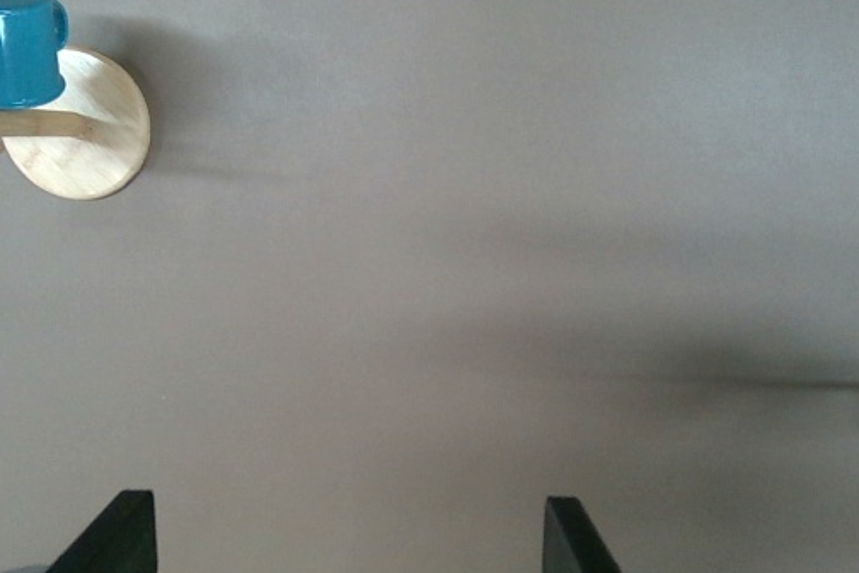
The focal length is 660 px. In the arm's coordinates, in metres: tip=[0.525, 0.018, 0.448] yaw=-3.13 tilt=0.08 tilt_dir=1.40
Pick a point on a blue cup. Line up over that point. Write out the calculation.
Blue cup: pixel (5, 29)
Going straight down, the gripper lands at: (388, 266)
Error right in the image ≈ -0.242 m
Error up in the image ≈ 0.184 m
Image right, in the arm's axes = (cos(yaw), sin(yaw)) = (cos(-3.13), sin(-3.13)) = (-1.000, -0.012)
Image up, in the arm's axes = (-sin(yaw), cos(yaw)) = (0.012, -1.000)
Move = error right × image right + error up × image up = -0.242 × (-1.000, -0.012) + 0.184 × (0.012, -1.000) = (0.244, -0.181) m
Goal = tip + move = (0.525, 0.018) + (0.244, -0.181) = (0.769, -0.163) m
Distance to move = √(0.244² + (-0.181)²) = 0.304 m
Lined up before the move (within 0.02 m)? 0.304 ≥ 0.02, so no
